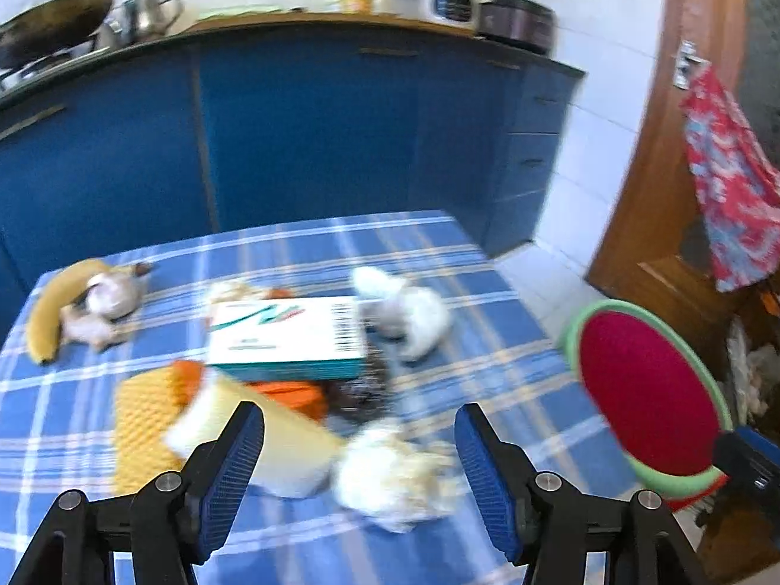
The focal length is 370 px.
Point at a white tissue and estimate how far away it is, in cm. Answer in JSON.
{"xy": [388, 479], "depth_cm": 16.6}
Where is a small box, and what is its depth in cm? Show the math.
Pixel: (276, 339)
Endpoints: (208, 341), (364, 337)
Size in pixels = sqrt((364 - 208)**2 + (341 - 337)**2) = 156 px
True size ~ 9.2 cm
Distance from the camera = focal length * true size / size in pixels = 370 * 9.2 / 156 = 21.8 cm
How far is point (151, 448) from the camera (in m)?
0.185
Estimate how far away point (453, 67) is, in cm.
67.5
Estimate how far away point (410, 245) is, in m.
0.396
